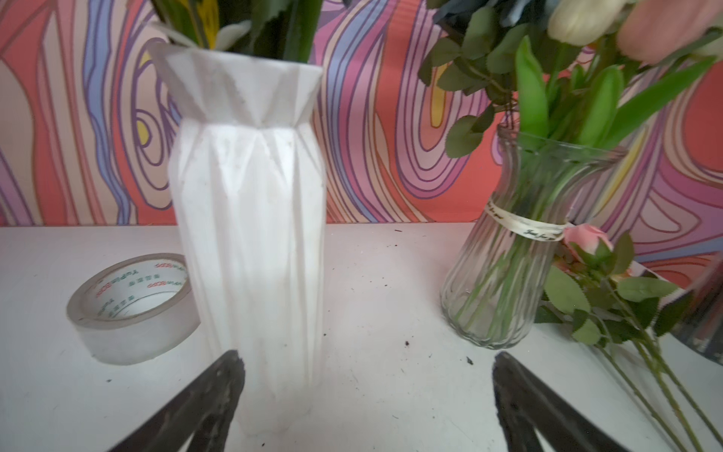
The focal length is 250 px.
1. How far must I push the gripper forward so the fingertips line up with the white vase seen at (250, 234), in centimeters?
3.8 cm
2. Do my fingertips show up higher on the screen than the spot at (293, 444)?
yes
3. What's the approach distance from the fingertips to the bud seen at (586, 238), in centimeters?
24.9 cm
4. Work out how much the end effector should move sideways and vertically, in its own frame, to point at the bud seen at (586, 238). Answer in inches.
12.6 in right, 3.7 in down
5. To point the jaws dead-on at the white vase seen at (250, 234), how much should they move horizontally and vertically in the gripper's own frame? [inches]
2.0 in left, 1.2 in up
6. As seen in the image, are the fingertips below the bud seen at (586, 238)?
yes
